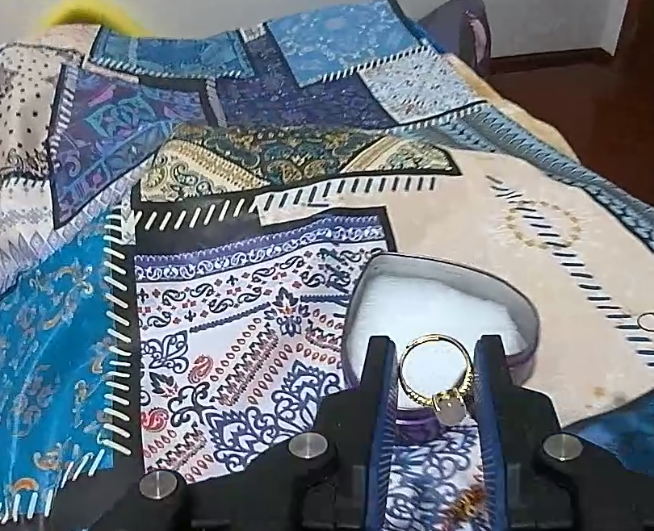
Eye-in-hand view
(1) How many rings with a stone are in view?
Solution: Just one
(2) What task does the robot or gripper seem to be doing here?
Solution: It seems to be putting a piece of jewelry into a small box or taking it out.
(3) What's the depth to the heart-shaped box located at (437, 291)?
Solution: 10.6 inches
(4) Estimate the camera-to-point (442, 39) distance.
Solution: 53.6 inches
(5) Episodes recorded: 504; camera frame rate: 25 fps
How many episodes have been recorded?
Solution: 504 episodes have been recorded.
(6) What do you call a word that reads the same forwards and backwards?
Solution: A palindrome
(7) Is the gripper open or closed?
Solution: The gripper is partly open, with a gap between its jaws.
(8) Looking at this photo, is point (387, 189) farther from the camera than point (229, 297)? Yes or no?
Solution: yes
